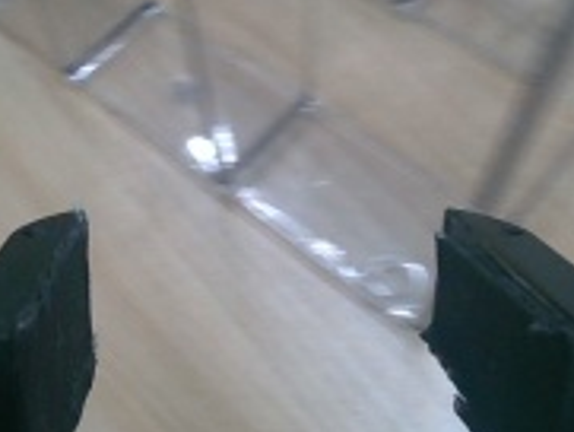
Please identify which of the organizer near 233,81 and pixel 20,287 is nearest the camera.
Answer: pixel 20,287
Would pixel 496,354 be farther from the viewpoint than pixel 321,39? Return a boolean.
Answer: false
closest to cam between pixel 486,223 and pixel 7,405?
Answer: pixel 7,405
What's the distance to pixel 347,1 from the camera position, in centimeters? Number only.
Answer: 27.1
